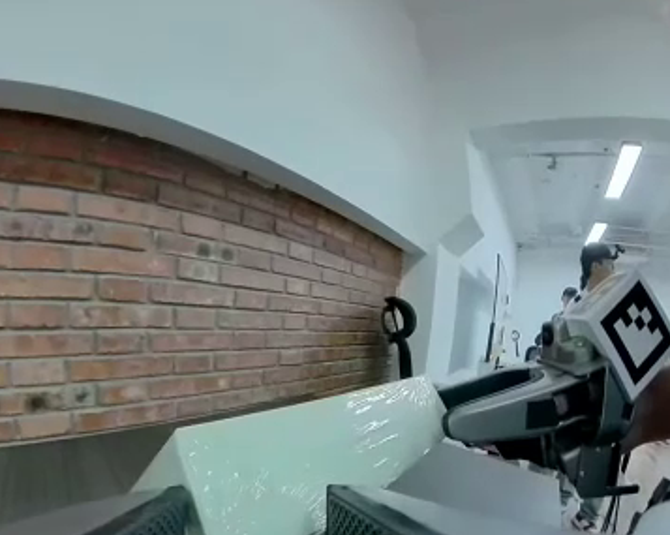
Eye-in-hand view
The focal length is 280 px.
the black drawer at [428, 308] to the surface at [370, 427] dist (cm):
no black drawer in this image
